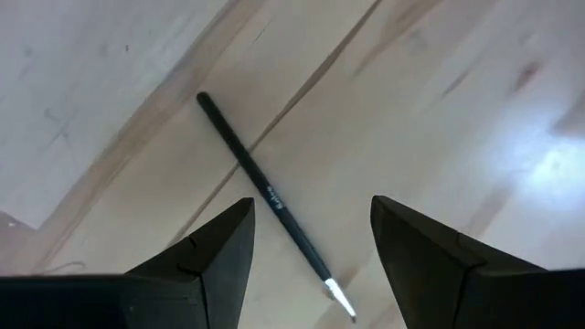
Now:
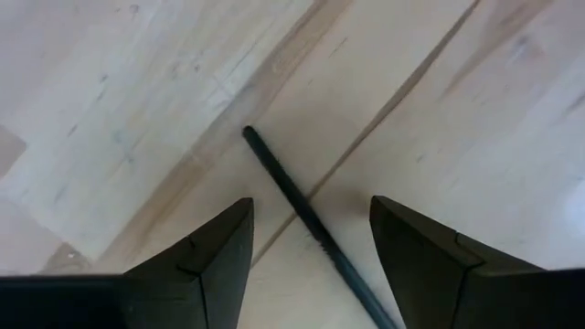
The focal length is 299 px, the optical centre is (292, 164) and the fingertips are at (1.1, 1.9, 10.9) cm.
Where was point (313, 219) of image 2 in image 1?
[256, 172]
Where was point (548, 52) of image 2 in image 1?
[433, 44]
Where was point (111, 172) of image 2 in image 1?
[46, 147]
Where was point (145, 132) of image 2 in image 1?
[79, 108]
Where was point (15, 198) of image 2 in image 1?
out of view
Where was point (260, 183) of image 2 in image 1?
[209, 141]
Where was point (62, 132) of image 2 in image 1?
out of view
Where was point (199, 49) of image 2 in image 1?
[128, 30]
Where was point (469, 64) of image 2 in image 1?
[373, 51]
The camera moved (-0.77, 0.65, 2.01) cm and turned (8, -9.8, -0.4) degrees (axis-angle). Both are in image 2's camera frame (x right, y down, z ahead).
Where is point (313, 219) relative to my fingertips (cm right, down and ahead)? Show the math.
Match in image 1: (256, 172)
Lens distortion: small
Without the rotation = (256, 172) rotated by (-8, 9.8, 0.4) degrees = (307, 214)
Parallax in x = 307 - 313 = -6 px, too small to triangulate
Depth: about 11.6 cm
Right of the camera = (x - centre x) * depth / focal length = (313 - 292) * 11.6 / 299 = 0.8 cm
Down from the camera = (y - centre y) * depth / focal length = (219 - 164) * 11.6 / 299 = 2.1 cm
From the fingertips = (right, down, depth) - fingertips = (0.8, 2.1, 11.6) - (1.1, 1.9, 10.9) = (-0.3, 0.2, 0.7) cm
Between the fingers? maybe
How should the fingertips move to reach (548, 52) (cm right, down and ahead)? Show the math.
Match in image 1: (433, 44)
Lens distortion: small
Without the rotation = (433, 44) rotated by (-8, 9.8, 0.4) degrees = (494, 82)
Parallax in x = 494 - 548 = -54 px
Pixels from centre = 494 - 292 = 202 px
Depth = (focal length * move right - pixels from centre * move ahead) / parallax = (299 * (-0.77) - 202 * 2.01) / (-54) = (-230.23 - 406.02) / (-54) = -636.25 / (-54) = 11.8 cm
Right of the camera: about 10.3 cm
Down from the camera: about -4.5 cm
From the fingertips = (right, down, depth) - fingertips = (10.3, -4.5, 11.8) - (1.1, 1.9, 10.9) = (9.2, -6.4, 0.9) cm
Between the fingers? no
